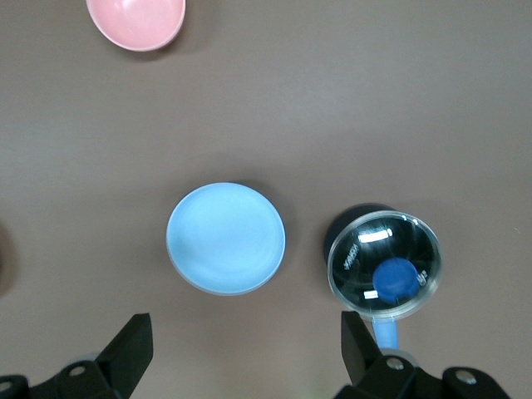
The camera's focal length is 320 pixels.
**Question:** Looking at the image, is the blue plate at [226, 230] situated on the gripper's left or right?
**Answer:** Left

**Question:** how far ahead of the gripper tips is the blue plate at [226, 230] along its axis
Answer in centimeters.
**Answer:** 39.4 centimeters

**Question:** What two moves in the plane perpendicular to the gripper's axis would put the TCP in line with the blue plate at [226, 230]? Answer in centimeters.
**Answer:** Left 5.8 centimeters / down 3.8 centimeters

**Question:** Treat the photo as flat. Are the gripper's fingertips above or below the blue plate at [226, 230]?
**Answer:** Below

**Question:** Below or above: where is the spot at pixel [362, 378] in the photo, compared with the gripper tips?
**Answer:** Below

